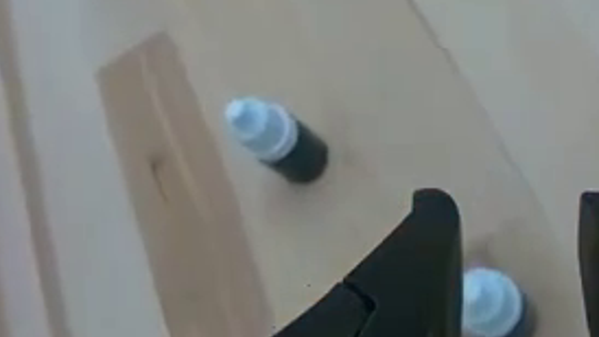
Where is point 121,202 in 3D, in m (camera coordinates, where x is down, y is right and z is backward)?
(0.012, -0.067, -0.299)

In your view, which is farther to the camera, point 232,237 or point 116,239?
point 116,239

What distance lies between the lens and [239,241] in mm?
268

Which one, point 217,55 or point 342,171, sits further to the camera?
point 217,55

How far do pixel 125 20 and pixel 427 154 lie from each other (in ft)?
0.534

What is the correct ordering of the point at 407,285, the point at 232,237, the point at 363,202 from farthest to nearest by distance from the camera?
the point at 232,237 > the point at 363,202 > the point at 407,285

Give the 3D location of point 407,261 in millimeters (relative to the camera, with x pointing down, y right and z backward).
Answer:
(11, 12, -81)

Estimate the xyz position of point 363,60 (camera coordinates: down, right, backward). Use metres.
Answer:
(-0.041, 0.025, -0.269)

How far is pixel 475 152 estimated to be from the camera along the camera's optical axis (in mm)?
236

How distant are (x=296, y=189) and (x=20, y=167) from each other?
133 millimetres

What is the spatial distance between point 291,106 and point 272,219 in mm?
44

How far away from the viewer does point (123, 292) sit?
0.284m

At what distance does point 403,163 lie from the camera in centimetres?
24.8

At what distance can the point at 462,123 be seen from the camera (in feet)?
0.793

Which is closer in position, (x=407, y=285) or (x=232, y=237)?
(x=407, y=285)

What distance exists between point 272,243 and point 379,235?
0.132ft

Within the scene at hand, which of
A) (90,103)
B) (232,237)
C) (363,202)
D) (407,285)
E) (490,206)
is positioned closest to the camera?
(407,285)

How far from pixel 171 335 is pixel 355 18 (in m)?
0.134

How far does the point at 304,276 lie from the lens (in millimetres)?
251

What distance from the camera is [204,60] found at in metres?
0.306

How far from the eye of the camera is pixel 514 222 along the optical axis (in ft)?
0.729

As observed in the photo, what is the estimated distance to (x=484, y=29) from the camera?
0.820ft

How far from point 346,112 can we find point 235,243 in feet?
0.202
